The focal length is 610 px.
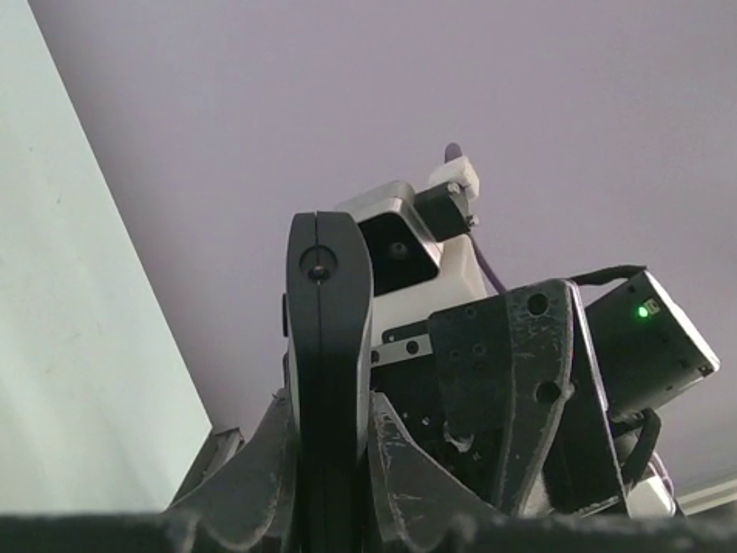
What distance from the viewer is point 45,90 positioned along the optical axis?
59.9 centimetres

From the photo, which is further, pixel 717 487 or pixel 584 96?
pixel 717 487

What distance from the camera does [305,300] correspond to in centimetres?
9.7

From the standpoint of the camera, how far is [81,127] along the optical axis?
659mm

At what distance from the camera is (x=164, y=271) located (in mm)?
752

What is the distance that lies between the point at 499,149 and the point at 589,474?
582mm

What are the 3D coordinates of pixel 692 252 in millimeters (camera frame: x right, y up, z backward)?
(404, 29, -768)

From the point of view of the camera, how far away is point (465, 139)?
740 mm

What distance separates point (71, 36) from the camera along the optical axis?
709 millimetres

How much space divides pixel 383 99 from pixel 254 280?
0.271 meters

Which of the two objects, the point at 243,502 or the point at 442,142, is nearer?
the point at 243,502

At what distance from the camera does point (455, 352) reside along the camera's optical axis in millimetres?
241

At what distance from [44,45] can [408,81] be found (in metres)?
0.403

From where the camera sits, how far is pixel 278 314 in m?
0.766

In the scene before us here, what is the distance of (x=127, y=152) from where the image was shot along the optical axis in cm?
73.0

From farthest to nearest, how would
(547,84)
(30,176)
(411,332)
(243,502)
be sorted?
1. (547,84)
2. (30,176)
3. (411,332)
4. (243,502)

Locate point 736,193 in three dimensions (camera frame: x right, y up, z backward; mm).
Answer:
(450, 101, -759)

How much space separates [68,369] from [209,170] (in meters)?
0.350

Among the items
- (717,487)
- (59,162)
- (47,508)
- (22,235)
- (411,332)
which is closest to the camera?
(411,332)

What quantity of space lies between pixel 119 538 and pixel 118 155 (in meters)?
0.765

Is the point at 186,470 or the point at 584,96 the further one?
the point at 584,96

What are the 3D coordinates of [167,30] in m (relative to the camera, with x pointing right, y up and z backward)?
(-0.237, 0.289, -0.714)

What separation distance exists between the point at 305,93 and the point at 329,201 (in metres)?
0.131
